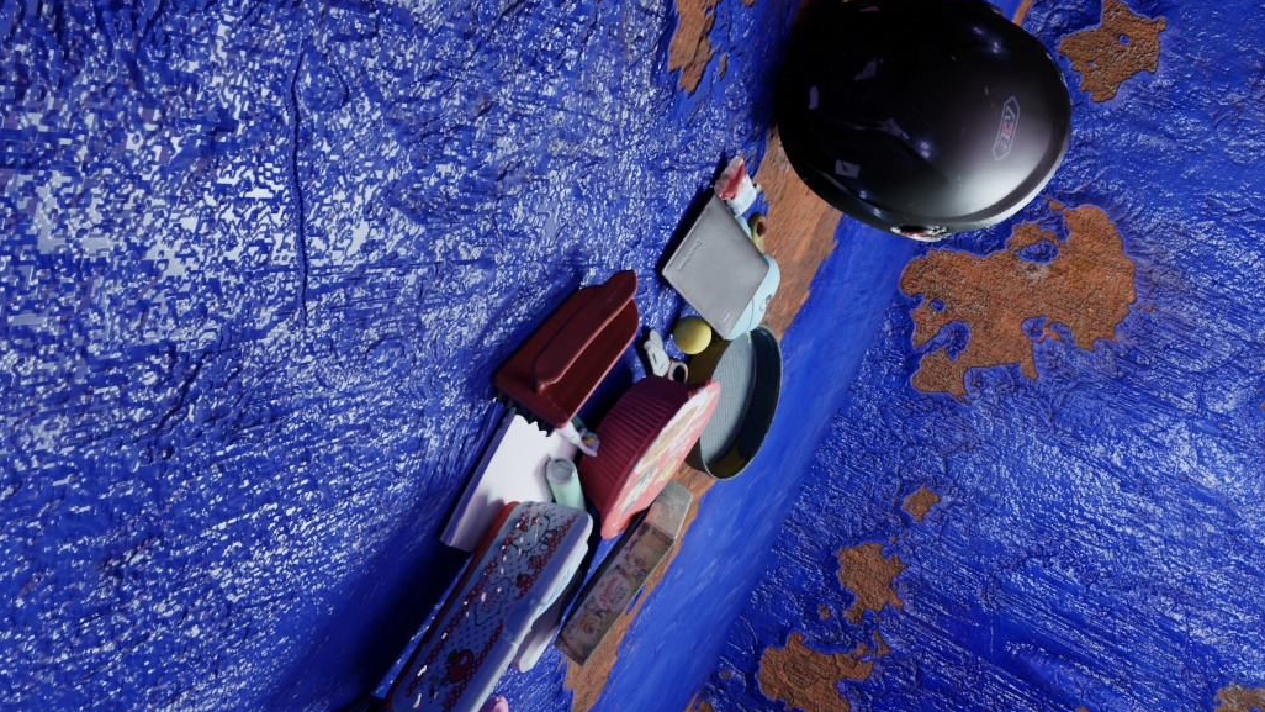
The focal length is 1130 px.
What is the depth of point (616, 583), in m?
1.238
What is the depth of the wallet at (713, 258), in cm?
109.0
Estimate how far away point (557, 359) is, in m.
0.824
